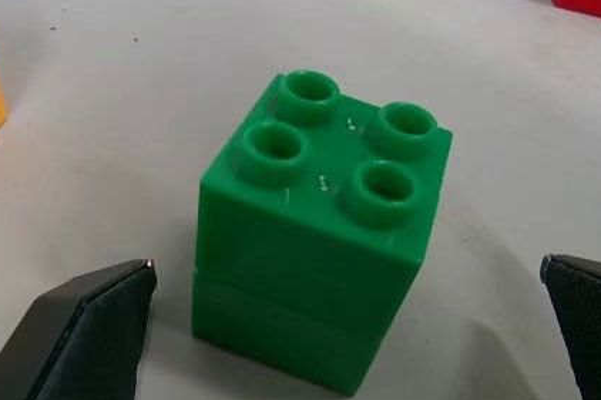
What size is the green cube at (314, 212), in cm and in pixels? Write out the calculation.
Real size ≈ 4.8 cm
Opposite edges: (258, 360), (358, 100)
Size in pixels = √((358 − 258)² + (360 − 100)²) = 279 px
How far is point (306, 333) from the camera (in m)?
0.09
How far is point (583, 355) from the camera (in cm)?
8.7
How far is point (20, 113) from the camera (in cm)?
13.4
